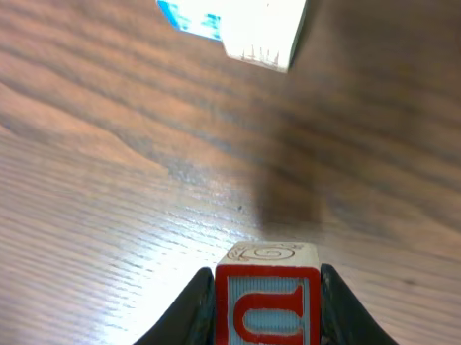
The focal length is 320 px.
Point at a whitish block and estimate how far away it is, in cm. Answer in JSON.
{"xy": [261, 23], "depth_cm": 12.6}
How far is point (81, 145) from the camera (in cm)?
16.0
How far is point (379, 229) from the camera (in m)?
0.154
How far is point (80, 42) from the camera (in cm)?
16.0
